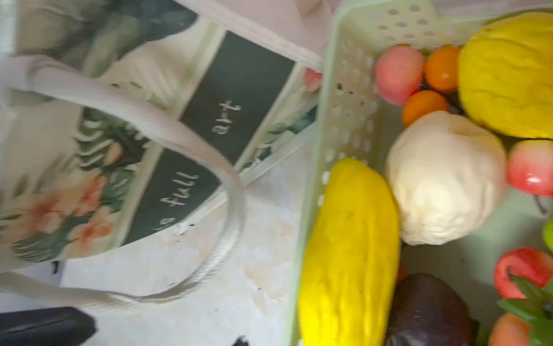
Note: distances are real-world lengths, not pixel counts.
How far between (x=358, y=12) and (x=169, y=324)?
1.296 feet

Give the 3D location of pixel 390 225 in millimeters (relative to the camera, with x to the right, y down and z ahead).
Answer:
(70, 29, 214)

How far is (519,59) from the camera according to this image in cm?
17.7

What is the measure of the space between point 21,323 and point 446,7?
0.246 m

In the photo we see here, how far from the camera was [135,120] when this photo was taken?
194 millimetres

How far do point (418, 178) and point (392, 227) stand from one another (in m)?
0.032

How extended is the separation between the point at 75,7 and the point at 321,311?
0.190m

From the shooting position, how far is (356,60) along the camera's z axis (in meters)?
0.257

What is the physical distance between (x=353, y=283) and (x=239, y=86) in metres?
0.143

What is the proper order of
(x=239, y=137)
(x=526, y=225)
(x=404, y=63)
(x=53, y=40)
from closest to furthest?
(x=53, y=40) < (x=526, y=225) < (x=404, y=63) < (x=239, y=137)

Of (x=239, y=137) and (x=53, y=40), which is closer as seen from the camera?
(x=53, y=40)

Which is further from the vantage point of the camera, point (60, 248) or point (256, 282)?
point (256, 282)

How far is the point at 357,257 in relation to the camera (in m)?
0.202

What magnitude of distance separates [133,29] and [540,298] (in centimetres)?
25.9

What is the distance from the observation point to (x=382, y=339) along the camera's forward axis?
0.206 meters

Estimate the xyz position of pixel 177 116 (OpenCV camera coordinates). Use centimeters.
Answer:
(-6.6, -3.7, 25.6)

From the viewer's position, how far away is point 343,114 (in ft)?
0.831

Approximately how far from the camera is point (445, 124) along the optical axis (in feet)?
0.665

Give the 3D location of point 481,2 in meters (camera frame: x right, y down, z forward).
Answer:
(0.119, -0.092, 0.191)

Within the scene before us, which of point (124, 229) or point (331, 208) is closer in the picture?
point (331, 208)

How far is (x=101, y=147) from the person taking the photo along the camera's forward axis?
23.6 cm

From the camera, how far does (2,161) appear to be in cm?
18.1

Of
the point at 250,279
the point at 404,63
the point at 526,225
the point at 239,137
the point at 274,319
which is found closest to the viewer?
the point at 526,225
